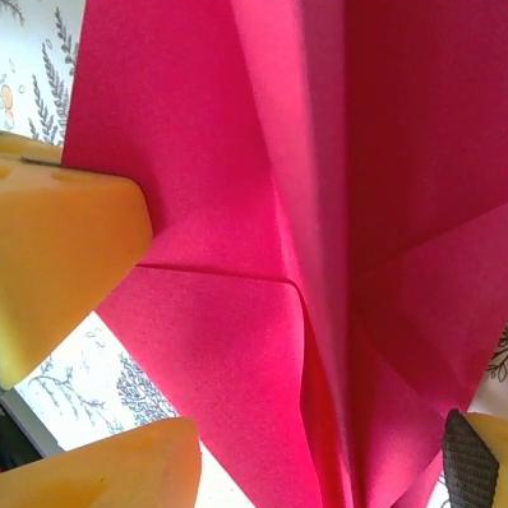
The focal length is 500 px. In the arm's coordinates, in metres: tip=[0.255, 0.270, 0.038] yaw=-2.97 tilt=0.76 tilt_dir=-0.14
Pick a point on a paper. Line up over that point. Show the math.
Paper: pixel (354, 183)
Where the gripper would land: (355, 416)
Error right in the image ≈ -0.001 m
Error up in the image ≈ 0.047 m
Image right, in the arm's axes = (cos(yaw), sin(yaw)) = (cos(-2.97), sin(-2.97)) = (-0.985, -0.171)
Image up, in the arm's axes = (-sin(yaw), cos(yaw)) = (0.171, -0.985)
Move = error right * image right + error up * image up = -0.001 * (-0.985, -0.171) + 0.047 * (0.171, -0.985) = (0.009, -0.046) m
Goal = tip + move = (0.255, 0.270) + (0.009, -0.046) = (0.264, 0.224) m
Length of the move = sqrt(0.009^2 + (-0.046)^2) = 0.047 m
Already lined up (within 0.02 m)? 0.047 >= 0.02, so no
